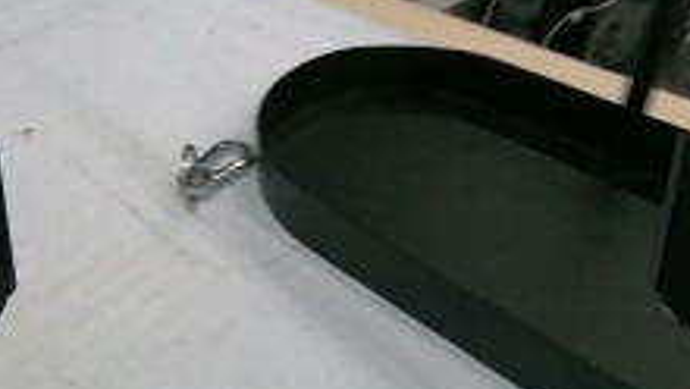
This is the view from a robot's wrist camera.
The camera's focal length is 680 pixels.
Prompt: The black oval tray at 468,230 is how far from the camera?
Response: 0.313 meters

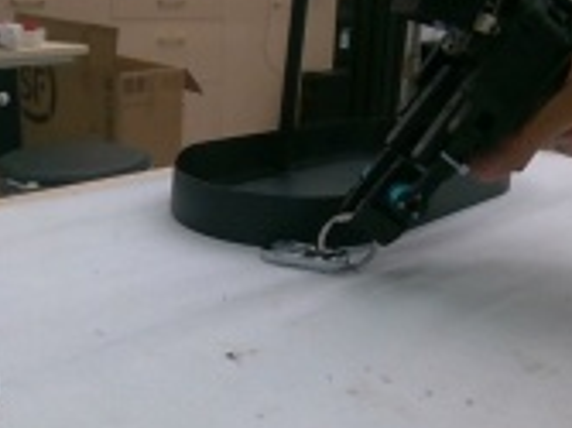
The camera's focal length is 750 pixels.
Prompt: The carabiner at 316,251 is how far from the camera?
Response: 0.414 meters

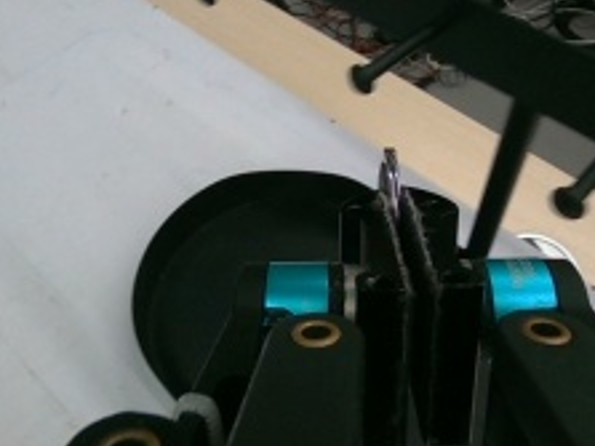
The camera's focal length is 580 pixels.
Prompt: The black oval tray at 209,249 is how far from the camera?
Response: 0.347 meters

